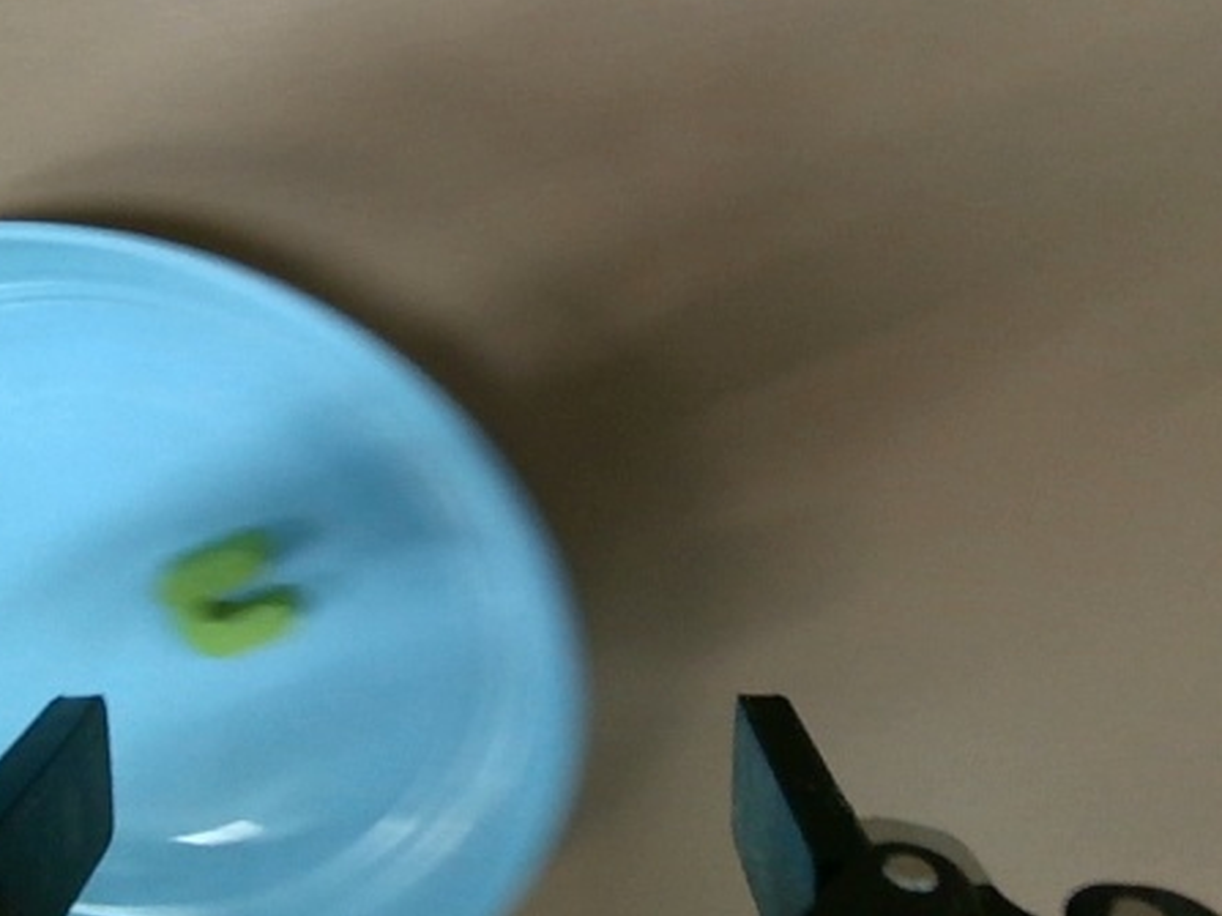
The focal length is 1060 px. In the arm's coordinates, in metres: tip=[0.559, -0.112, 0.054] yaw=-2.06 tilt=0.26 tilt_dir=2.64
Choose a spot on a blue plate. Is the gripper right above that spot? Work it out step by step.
Blue plate: at (433, 444)
Going straight down, the gripper lands at: (441, 543)
Error right in the picture ~ -0.001 m
Error up in the picture ~ 0.025 m
Picture right, in the arm's axes = (cos(yaw), sin(yaw)) = (cos(-2.06), sin(-2.06)) = (-0.470, -0.883)
Picture up, in the arm's axes = (-sin(yaw), cos(yaw)) = (0.883, -0.470)
Move = error right * picture right + error up * picture up = -0.001 * (-0.470, -0.883) + 0.025 * (0.883, -0.470) = (0.023, -0.011) m
New position = tip + move = (0.559, -0.112) + (0.023, -0.011) = (0.582, -0.123) m
Distance to move = sqrt(0.023**2 + (-0.011)**2) = 0.025 m
Lined up (within 0.02 m)? 0.025 >= 0.02, so no
